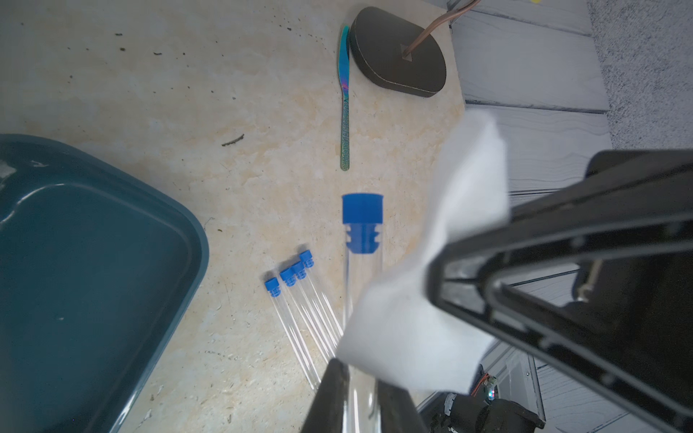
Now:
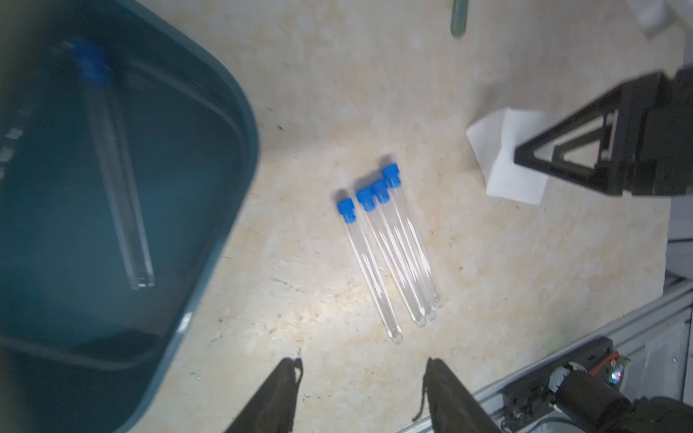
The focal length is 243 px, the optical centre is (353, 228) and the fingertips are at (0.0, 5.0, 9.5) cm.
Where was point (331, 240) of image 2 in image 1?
[260, 311]
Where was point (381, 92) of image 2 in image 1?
[296, 204]
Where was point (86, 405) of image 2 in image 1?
out of view
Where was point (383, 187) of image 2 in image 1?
[301, 267]
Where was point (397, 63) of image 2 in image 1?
[307, 186]
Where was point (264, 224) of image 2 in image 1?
[202, 304]
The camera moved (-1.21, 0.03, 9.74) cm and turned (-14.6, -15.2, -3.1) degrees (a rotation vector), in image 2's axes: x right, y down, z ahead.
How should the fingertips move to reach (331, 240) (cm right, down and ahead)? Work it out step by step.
Same point in image 1: (260, 311)
Lens distortion: small
Corrected for the turn = (260, 311) rotated by (14.6, 15.2, 3.1) degrees = (329, 240)
Parallax in x = 329 - 331 = -2 px, too small to triangulate
Estimated depth ≈ 23.3 cm
Right of the camera = (x - centre x) × depth / focal length = (331 - 353) × 23.3 / 243 = -2.1 cm
Down from the camera = (y - centre y) × depth / focal length = (240 - 228) × 23.3 / 243 = 1.2 cm
From the fingertips = (right, down, depth) - fingertips = (-2.1, 1.2, 23.3) - (0.0, 5.0, 9.5) = (-2.1, -3.8, 13.8) cm
Between the fingers? no
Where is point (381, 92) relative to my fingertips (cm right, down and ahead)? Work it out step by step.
Same point in image 1: (296, 204)
Lens distortion: small, but non-square pixels can throw off triangulation
Estimated depth ≈ 22.5 cm
Right of the camera ≈ 2.6 cm
Down from the camera ≈ -11.9 cm
From the fingertips = (right, down, depth) - fingertips = (2.6, -11.9, 22.5) - (0.0, 5.0, 9.5) = (2.6, -16.9, 13.0) cm
Between the fingers? no
